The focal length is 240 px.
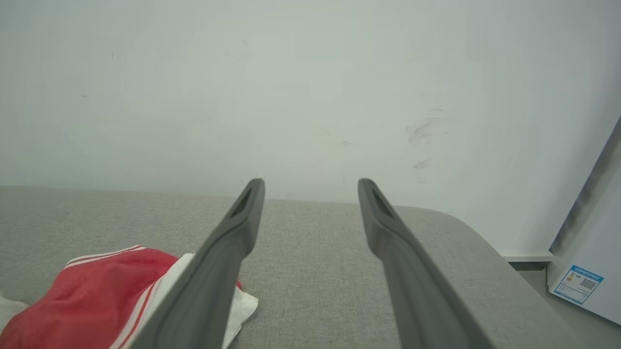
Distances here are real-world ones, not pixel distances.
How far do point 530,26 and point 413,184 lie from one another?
440mm

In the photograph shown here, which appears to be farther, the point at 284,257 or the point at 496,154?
the point at 496,154

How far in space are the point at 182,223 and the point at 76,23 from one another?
1.779ft

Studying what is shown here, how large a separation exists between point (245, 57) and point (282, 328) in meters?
0.518

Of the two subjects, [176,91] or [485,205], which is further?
[485,205]

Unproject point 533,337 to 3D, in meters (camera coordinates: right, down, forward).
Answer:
(0.233, 0.173, 0.230)

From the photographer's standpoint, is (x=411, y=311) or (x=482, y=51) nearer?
(x=411, y=311)

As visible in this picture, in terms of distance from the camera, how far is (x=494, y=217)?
2.276ft

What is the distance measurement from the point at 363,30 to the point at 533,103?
0.465 metres

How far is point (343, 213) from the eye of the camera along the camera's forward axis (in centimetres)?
42.3

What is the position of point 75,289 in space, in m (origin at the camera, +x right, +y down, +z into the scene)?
(-0.199, 0.100, 0.190)

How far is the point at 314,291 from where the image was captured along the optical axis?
26.2 centimetres

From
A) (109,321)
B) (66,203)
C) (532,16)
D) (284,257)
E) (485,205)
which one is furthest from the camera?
(485,205)

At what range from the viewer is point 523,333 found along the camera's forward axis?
234 millimetres

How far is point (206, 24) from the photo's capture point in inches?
19.69

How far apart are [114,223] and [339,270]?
33.4 cm

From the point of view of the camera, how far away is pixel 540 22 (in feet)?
1.631

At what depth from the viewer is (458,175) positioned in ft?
2.093

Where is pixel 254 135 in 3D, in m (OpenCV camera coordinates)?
(-0.137, -0.090, 0.592)

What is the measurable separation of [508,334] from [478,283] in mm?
68

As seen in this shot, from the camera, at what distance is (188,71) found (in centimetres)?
53.4

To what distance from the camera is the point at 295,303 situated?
246 millimetres

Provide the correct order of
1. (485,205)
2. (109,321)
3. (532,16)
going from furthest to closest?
(485,205) > (532,16) > (109,321)
